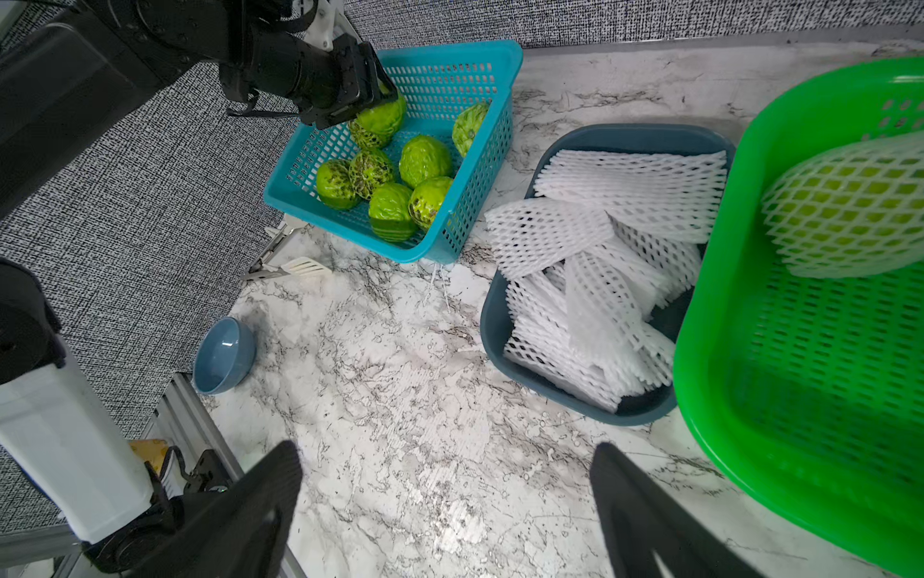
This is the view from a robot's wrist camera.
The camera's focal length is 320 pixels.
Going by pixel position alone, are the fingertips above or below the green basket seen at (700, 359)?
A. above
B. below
B. below
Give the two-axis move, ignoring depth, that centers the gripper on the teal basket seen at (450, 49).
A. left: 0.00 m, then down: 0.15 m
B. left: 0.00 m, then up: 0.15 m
B. left: 0.00 m, then up: 0.15 m
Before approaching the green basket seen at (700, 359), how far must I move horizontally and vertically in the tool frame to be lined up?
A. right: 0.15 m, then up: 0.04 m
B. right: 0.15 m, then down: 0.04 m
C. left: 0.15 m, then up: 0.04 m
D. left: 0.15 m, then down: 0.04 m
B. right: 0.15 m, then down: 0.04 m
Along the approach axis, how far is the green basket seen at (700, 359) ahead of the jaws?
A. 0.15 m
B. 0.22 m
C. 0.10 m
C. 0.10 m
